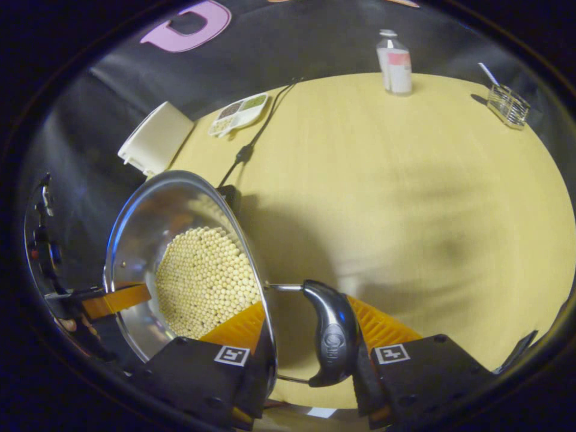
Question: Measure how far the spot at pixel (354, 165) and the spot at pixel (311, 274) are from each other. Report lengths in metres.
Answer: 0.185 metres.

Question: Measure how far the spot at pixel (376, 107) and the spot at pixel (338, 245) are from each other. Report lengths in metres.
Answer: 0.312 metres.

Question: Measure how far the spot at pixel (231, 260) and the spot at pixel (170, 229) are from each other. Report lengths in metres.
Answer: 0.105 metres.

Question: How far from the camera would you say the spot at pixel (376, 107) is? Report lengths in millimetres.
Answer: 296 millimetres.

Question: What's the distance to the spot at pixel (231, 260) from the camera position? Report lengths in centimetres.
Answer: 18.7 centimetres.

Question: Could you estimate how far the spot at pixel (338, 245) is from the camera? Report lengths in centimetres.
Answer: 22.8 centimetres.

